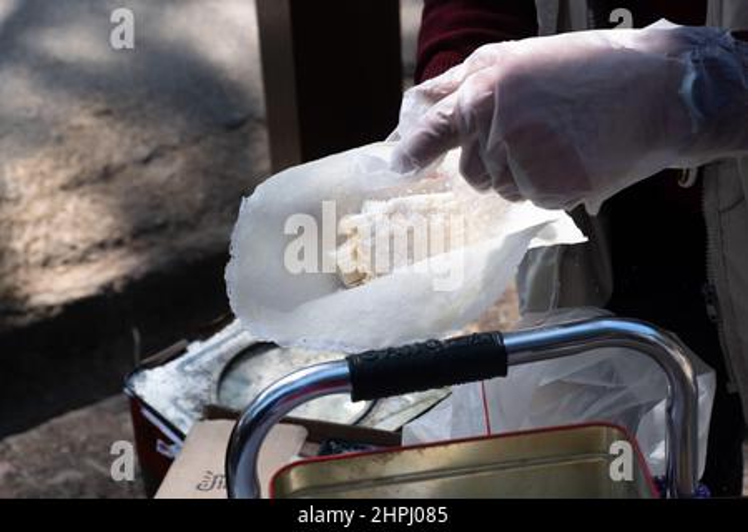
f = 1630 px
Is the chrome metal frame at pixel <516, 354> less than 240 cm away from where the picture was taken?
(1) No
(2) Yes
2
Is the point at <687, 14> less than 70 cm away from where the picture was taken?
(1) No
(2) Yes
1
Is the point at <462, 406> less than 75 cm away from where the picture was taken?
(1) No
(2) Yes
1
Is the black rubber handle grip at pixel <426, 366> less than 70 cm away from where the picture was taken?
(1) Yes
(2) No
2
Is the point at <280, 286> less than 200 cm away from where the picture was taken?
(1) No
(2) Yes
2
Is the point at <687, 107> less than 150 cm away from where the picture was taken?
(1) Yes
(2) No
1
